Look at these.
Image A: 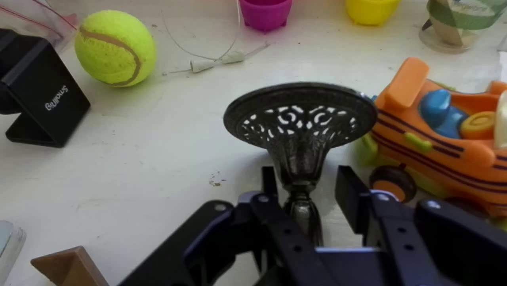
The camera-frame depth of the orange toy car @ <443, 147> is 0.171 m.
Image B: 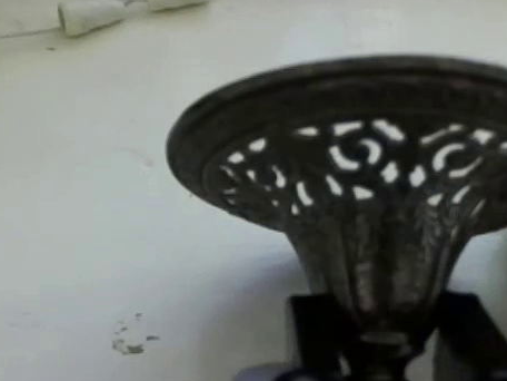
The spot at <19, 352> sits 0.209 m from the camera.
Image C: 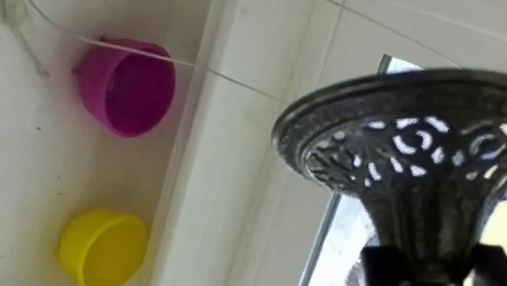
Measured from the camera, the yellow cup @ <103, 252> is 0.436 m away.
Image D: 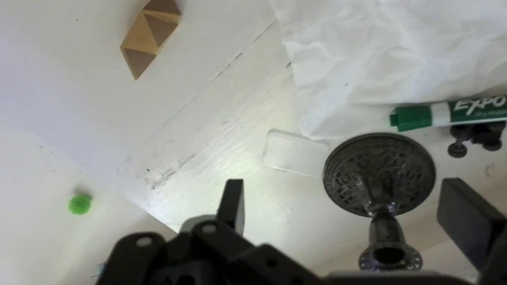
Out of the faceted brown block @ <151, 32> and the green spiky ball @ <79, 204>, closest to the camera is the faceted brown block.
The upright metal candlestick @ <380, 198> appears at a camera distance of 0.281 m.
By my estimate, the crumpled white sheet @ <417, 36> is 0.228 m from the camera.
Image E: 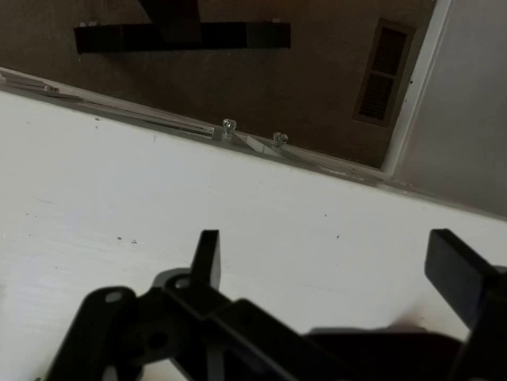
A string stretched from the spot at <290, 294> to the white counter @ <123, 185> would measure 0.133 m.
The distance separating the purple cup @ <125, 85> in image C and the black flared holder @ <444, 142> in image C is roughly 0.296 m.
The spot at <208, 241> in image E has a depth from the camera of 0.144 m.
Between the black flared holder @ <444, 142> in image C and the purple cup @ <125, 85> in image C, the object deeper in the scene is the purple cup.
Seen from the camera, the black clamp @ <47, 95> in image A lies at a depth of 0.210 m.
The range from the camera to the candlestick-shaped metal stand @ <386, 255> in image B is 0.149 m.
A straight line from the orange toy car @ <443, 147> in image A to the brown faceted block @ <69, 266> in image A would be 0.226 m long.
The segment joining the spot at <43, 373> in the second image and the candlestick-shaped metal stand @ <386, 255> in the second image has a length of 0.102 m.
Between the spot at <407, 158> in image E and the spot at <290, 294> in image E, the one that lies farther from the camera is the spot at <407, 158> in image E.
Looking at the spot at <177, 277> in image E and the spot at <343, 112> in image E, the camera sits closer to the spot at <177, 277> in image E.
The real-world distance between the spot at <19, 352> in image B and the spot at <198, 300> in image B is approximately 0.049 m.
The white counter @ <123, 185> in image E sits 0.241 m from the camera.
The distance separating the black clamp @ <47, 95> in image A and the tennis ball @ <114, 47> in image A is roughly 0.060 m.
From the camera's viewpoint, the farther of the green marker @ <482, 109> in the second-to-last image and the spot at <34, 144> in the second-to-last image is the spot at <34, 144> in the second-to-last image.
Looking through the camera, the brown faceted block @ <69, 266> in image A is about 0.163 m away.
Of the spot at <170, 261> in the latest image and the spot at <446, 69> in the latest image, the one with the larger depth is the spot at <446, 69> in the latest image.
